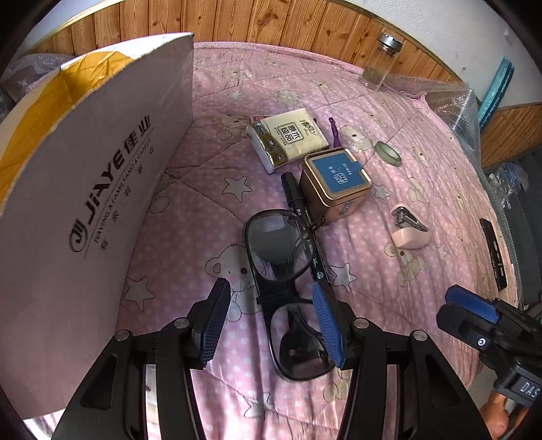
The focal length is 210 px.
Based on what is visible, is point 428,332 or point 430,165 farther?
point 430,165

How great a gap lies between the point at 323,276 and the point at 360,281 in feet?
0.145

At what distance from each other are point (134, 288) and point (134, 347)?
8.9cm

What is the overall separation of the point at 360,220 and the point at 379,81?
0.512 metres

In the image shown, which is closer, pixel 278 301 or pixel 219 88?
pixel 278 301

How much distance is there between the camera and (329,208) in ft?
0.528

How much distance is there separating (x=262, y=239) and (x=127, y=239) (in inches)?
4.33

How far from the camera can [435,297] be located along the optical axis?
181 mm

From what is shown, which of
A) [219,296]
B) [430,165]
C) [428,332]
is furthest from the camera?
[430,165]

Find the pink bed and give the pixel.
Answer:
(210, 210)

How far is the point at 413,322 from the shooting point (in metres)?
0.164

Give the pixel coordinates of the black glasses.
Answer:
(288, 288)

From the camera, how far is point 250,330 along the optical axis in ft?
0.456

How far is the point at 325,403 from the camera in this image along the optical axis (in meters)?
0.120

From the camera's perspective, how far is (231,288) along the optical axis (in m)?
0.151

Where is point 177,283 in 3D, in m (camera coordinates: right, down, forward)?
(-0.072, 0.042, 0.144)

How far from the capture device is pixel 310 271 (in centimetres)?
16.6

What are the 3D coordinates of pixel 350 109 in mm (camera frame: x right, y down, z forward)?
(145, -220, 317)

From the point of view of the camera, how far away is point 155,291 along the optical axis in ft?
0.452

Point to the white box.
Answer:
(84, 210)
